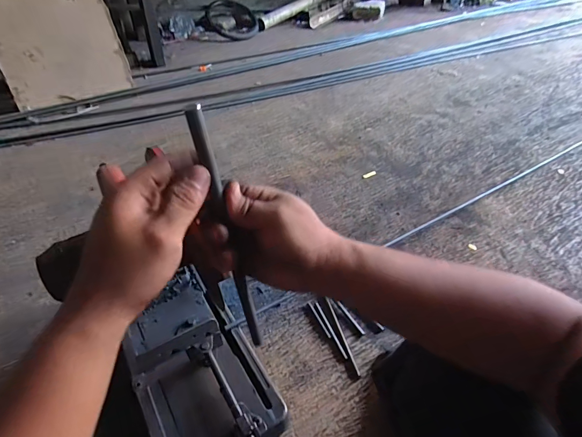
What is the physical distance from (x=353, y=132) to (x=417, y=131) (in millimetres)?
288

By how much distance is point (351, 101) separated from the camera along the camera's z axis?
69.91 inches

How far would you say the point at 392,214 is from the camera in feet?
3.892

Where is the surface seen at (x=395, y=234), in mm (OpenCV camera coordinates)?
(340, 53, 1125)

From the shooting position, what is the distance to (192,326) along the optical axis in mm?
812

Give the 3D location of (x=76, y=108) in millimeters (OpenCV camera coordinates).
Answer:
(-1062, -546, 1708)

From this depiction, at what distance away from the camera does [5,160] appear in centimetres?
139.1

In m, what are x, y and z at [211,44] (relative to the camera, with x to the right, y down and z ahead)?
(-0.550, -1.205, 2.399)

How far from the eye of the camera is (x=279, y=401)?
0.714m

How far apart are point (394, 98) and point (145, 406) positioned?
1.689 m

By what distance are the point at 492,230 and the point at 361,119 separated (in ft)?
2.547

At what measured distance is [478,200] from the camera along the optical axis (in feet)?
4.116

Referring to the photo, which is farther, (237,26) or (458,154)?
(237,26)

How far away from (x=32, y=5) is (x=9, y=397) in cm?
201.3

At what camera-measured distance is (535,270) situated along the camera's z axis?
1.019m

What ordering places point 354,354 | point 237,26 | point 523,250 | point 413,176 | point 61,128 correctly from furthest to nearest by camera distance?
point 237,26 → point 61,128 → point 413,176 → point 523,250 → point 354,354

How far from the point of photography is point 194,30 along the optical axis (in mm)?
2485

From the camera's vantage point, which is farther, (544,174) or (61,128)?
(61,128)

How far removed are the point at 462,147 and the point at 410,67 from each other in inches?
37.53

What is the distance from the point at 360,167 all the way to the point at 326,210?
297 millimetres

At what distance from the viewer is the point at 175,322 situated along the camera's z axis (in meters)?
0.864

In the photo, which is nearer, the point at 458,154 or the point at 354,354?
the point at 354,354

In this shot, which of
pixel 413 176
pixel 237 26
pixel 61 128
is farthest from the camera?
pixel 237 26
